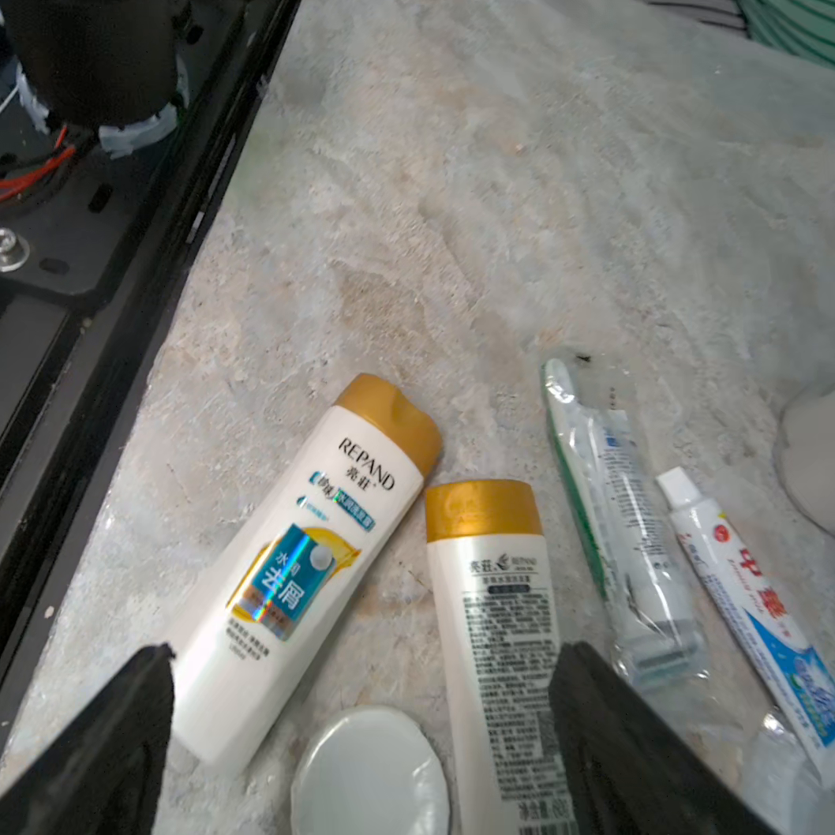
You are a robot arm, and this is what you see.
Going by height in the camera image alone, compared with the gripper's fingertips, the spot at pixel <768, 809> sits lower.
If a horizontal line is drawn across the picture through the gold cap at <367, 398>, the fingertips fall below it.
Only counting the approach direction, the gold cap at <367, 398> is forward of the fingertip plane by 114 millimeters.
